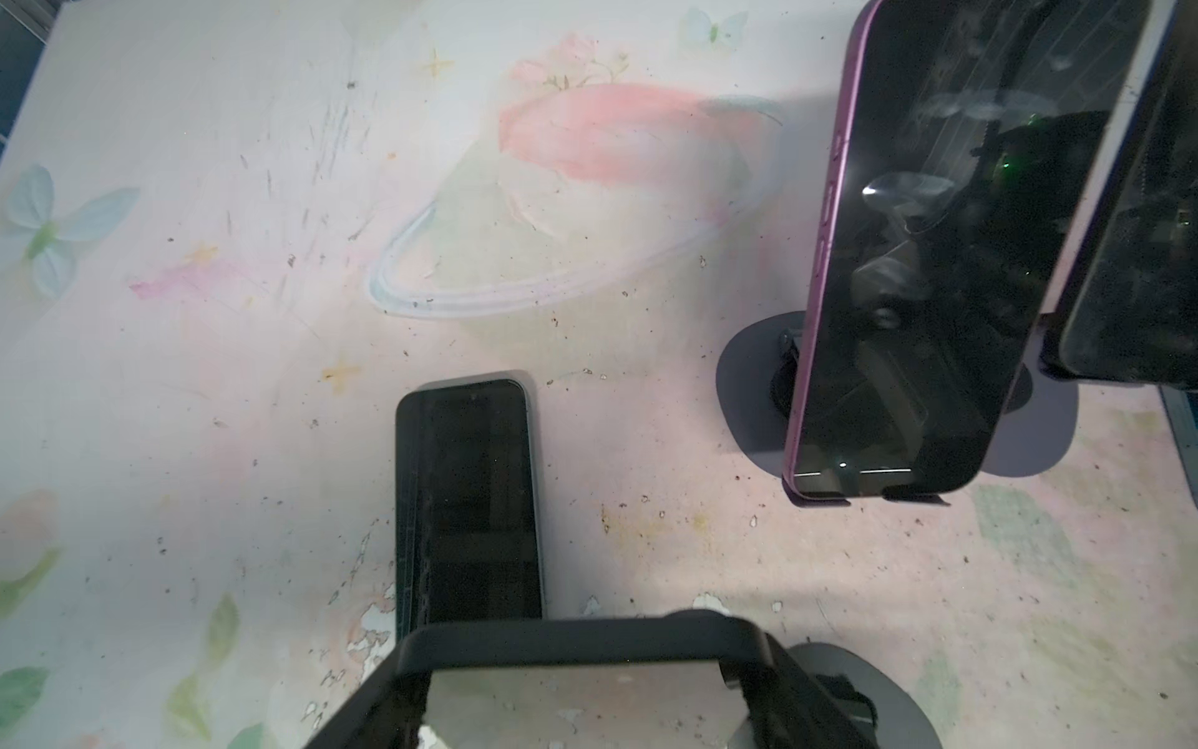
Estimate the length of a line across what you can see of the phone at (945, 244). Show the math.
Real size ≈ 7.1 cm
Edges: (820, 223), (1056, 263)
Size in pixels = √((1056 - 820)² + (263 - 223)²) = 239 px
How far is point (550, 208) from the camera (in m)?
0.26
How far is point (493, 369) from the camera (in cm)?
23.8
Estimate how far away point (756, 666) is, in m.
0.07
